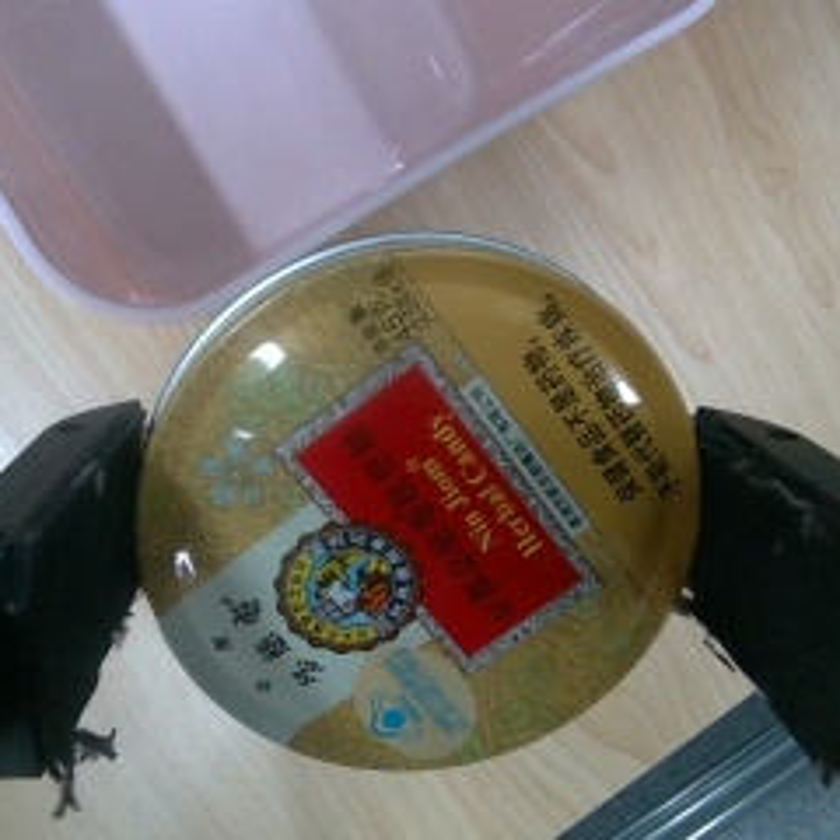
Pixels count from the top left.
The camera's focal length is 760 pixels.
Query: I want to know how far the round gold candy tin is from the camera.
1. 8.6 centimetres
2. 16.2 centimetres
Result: 1
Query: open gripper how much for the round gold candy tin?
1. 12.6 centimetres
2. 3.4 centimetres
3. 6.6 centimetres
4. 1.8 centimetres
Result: 3
